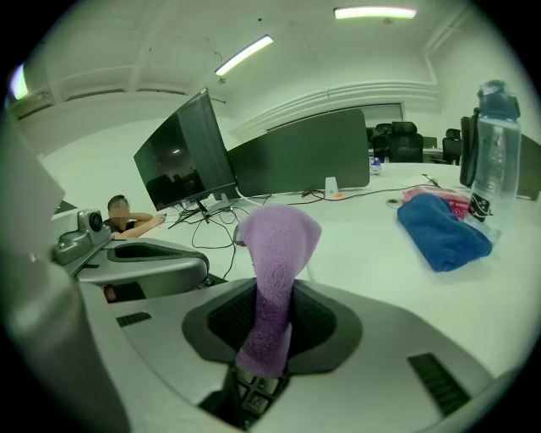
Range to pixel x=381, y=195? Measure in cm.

Roughly 31.2 cm from the viewpoint.

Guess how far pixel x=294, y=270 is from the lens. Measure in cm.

10.0 cm from the camera.

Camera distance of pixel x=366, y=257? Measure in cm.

I'd estimate 16.0 cm.

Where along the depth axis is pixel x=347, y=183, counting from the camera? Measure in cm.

Roughly 38.2 cm.

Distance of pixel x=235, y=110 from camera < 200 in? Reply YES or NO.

YES

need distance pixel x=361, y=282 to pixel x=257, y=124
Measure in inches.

About 153.6 in apart.

